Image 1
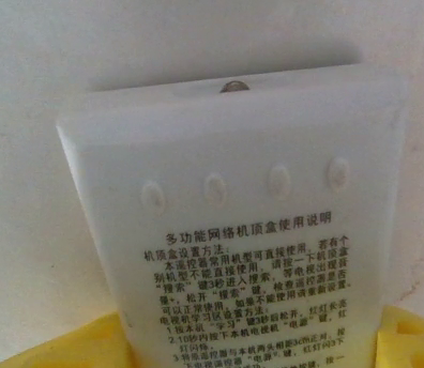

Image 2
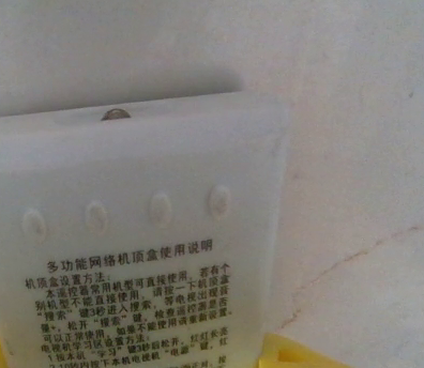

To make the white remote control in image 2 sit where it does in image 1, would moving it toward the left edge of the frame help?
no

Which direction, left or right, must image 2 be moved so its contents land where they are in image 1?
right

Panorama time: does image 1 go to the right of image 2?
no

